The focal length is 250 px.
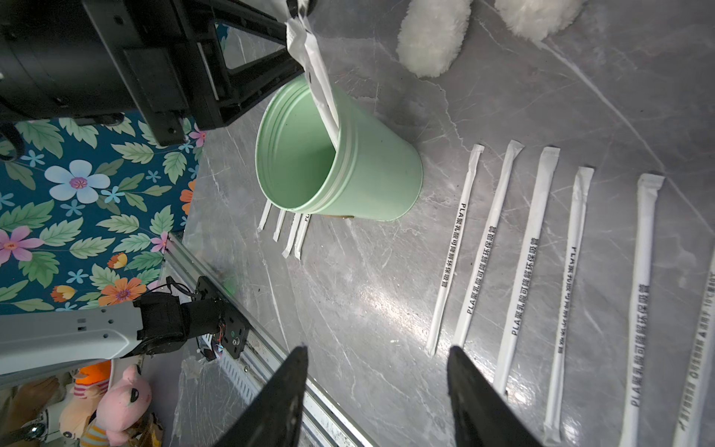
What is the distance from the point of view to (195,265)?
603mm

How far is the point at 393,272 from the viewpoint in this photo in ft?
1.049

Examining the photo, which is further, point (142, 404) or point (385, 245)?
point (142, 404)

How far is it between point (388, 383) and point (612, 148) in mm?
326

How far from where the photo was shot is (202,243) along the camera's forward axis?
0.595 m

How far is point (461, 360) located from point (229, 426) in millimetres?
68

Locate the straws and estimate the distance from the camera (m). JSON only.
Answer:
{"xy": [483, 257], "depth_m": 0.263}

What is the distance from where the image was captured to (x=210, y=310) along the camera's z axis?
493mm

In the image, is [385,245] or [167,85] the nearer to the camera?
[167,85]

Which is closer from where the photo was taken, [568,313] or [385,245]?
[568,313]

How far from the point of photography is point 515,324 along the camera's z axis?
0.244 meters

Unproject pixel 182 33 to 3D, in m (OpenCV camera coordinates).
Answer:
(-0.091, -0.083, 0.121)

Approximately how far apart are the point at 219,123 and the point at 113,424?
2.837ft

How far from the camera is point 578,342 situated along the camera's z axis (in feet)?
0.721

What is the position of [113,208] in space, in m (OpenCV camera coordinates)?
(-0.608, -0.021, 0.596)

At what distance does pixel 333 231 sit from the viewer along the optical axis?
37.9cm

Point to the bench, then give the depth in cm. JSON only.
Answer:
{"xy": [367, 309], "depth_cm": 33.7}

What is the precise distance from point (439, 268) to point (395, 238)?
65mm

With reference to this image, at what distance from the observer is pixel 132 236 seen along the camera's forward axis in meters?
0.640
